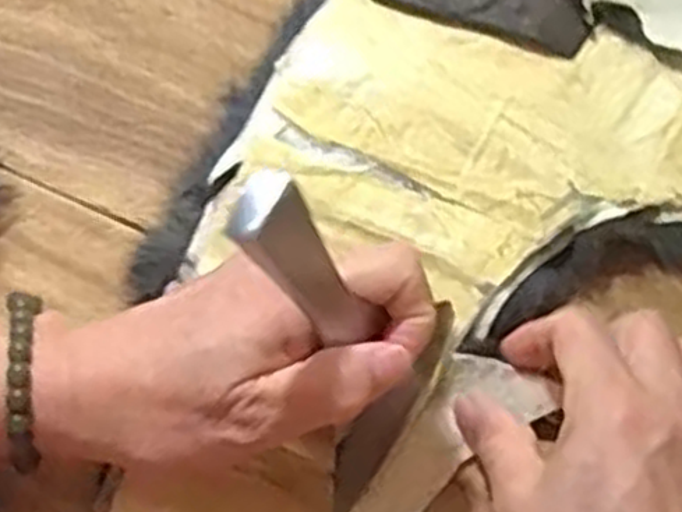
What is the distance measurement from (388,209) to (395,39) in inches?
3.03

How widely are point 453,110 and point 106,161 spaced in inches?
5.85

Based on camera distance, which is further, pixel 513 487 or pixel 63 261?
pixel 63 261

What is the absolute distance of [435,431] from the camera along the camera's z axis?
0.394m

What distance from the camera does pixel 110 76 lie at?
437mm

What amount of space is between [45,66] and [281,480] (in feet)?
0.679

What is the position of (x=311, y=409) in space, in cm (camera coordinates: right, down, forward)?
(-0.9, 4.8, 31.8)

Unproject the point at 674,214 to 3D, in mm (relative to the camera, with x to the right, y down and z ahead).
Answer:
(134, -17, 409)

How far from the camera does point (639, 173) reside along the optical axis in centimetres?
41.1

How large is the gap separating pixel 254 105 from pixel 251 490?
6.22 inches

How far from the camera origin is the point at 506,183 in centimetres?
40.8

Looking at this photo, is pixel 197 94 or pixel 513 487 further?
pixel 197 94

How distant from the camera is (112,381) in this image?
32.7 centimetres

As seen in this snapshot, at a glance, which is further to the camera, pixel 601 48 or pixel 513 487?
pixel 601 48

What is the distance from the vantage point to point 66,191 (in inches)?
16.69

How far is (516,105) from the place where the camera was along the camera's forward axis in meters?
0.421

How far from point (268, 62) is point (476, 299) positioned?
13.5 centimetres

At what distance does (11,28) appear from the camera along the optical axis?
0.442m

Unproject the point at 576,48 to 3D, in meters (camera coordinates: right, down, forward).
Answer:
(0.102, -0.090, 0.437)

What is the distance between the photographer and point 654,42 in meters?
0.432

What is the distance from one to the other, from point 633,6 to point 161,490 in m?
0.281
